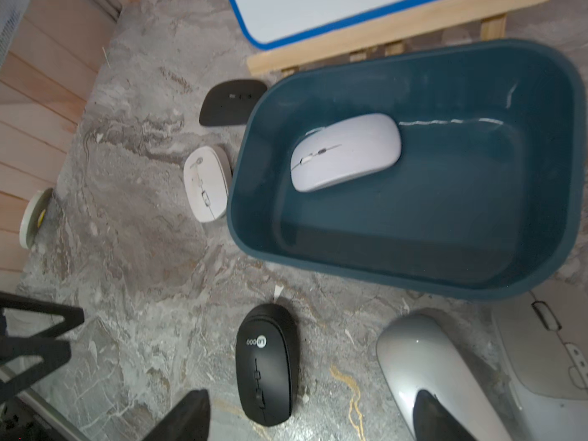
Q1. Please say if the silver mouse is on the left or right of the tool.
A1. Right, as far as I can tell.

Q2. Given the gripper's current pointing direction, how far ahead of the fingertips is the storage box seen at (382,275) (inches)?
A2. Around 3.8 inches forward.

Q3. Is the tool tip left of the storage box? Write 1 for yes and 0 for no.
A3. 1

